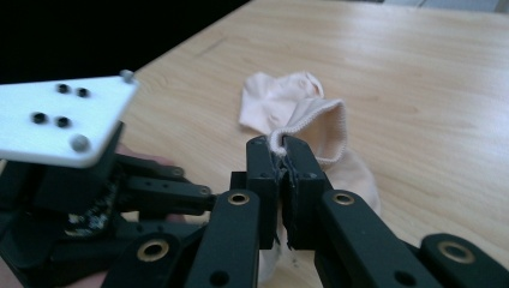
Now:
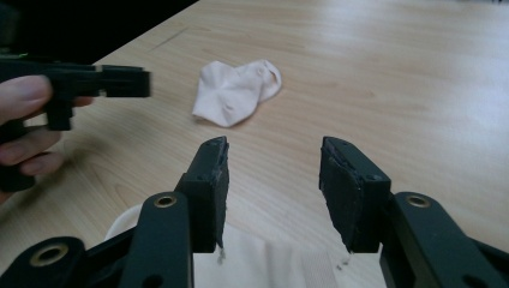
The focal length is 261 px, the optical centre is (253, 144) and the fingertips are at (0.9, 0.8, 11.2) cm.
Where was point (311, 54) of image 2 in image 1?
[351, 67]
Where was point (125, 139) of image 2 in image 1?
[174, 144]
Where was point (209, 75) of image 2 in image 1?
[253, 85]
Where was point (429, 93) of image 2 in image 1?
[474, 109]
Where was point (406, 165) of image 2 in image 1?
[453, 182]
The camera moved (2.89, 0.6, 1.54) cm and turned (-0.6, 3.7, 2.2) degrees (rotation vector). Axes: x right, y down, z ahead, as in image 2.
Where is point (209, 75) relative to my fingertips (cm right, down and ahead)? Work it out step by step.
In image 1: (253, 85)
Lens distortion: small
With the camera's turn undone = (253, 85) rotated by (0.6, -3.7, -2.2) degrees = (234, 82)
Parallax in x = 234 - 209 = 25 px
Pixels from centre = 234 - 253 = -19 px
Depth = (focal length · move right - pixels from centre · move ahead) / parallax = (261 · 2.89 - (-19) · 1.54) / 25 = (754.29 - (-29.26)) / 25 = 783.55 / 25 = 31.3 cm
Right of the camera = (x - centre x) · depth / focal length = (209 - 253) · 31.3 / 261 = -5.3 cm
Down from the camera = (y - centre y) · depth / focal length = (75 - 144) · 31.3 / 261 = -8.3 cm
From the fingertips = (right, down, depth) - fingertips = (-5.3, -8.3, 31.3) - (0.9, 0.8, 11.2) = (-6.2, -9.1, 20.1) cm
Between the fingers? no
